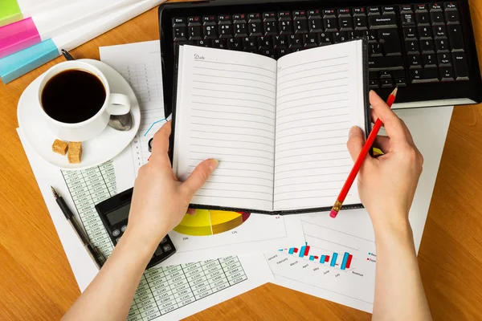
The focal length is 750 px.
the notebook lined page at column 316, row 124 end-to-end length = 208 mm
the black pen end-to-end length = 127 mm
the red pencil end-to-end length = 175 mm
the black pen breadth = 9 mm
the notebook lined page at column 316, row 124–the white saucer at column 91, row 146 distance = 304 mm
